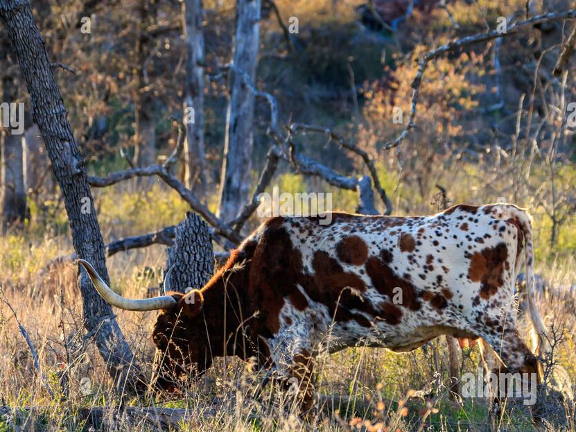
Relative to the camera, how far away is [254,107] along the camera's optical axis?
25444mm

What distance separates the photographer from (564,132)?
24.8m

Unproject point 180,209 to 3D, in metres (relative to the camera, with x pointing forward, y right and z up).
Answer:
(26.63, -1.55, 0.09)

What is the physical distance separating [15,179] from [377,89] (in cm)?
1842

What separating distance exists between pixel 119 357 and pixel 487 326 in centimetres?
286

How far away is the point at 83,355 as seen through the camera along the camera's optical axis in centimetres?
1209

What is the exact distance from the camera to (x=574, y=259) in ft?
75.0

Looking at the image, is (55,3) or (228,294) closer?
(228,294)

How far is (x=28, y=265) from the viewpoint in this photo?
62.2 ft

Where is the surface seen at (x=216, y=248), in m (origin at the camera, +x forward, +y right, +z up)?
(24.39, -0.94, -0.43)

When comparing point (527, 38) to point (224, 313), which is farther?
point (527, 38)

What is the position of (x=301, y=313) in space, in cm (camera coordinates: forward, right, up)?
(1280, 9, -68)

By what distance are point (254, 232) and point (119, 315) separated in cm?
219

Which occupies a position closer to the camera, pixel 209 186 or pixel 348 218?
pixel 348 218

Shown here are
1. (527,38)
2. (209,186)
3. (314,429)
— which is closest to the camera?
(314,429)

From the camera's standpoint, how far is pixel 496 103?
47.6 m

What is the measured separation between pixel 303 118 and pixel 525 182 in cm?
2366

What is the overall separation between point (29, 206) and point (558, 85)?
13111mm

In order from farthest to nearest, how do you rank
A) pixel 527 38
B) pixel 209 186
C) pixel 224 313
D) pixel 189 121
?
pixel 527 38 > pixel 209 186 > pixel 189 121 > pixel 224 313

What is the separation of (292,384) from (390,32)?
136ft

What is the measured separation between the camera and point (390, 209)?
17.8 meters

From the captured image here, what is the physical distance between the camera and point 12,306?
16.0 metres

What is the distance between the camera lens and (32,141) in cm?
2783
